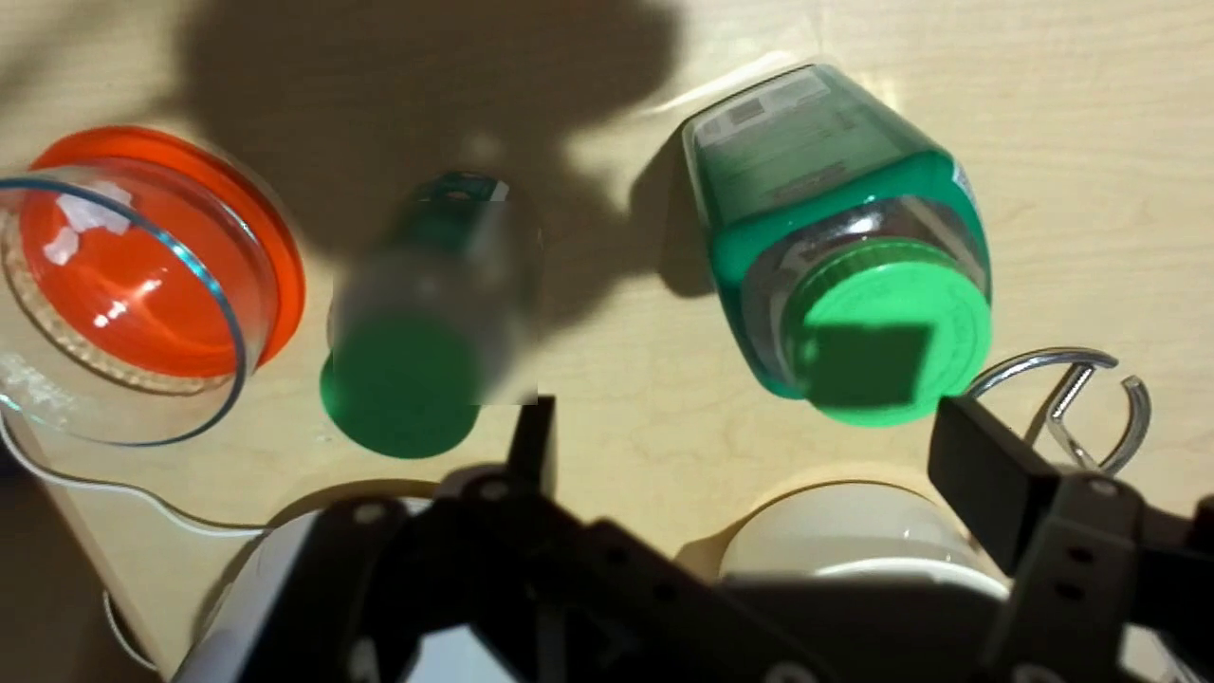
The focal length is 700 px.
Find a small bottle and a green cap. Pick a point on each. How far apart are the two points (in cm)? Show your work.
Small bottle: pixel (849, 259), depth ≈ 20.6 cm
Green cap: pixel (887, 311), depth ≈ 20.5 cm
Difference across the image ≈ 1.9 cm
Depth difference = 20.6 - 20.5 = 0.1 cm
Distance = sqrt(difference across the image^2 + depth difference^2) = sqrt(1.9^2 + 0.1^2) = 1.9 cm
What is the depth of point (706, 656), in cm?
7.2
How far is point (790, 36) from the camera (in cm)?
34.3
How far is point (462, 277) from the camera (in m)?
0.274
